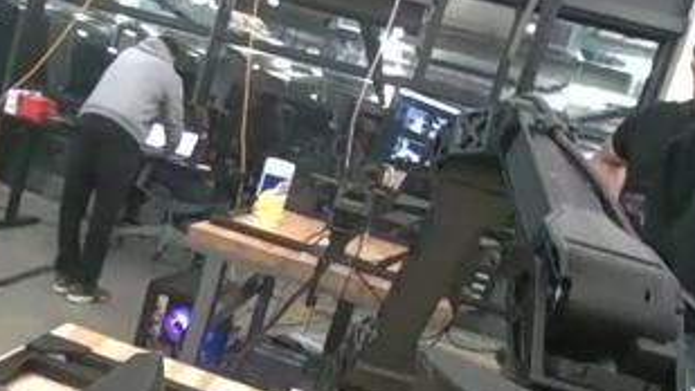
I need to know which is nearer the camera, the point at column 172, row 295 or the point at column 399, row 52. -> The point at column 172, row 295.
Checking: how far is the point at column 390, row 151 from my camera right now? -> 10.4 ft.
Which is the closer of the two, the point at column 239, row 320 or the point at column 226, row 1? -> The point at column 239, row 320.
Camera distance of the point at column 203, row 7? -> 14.6 ft.
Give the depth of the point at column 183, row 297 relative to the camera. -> 8.3 ft.
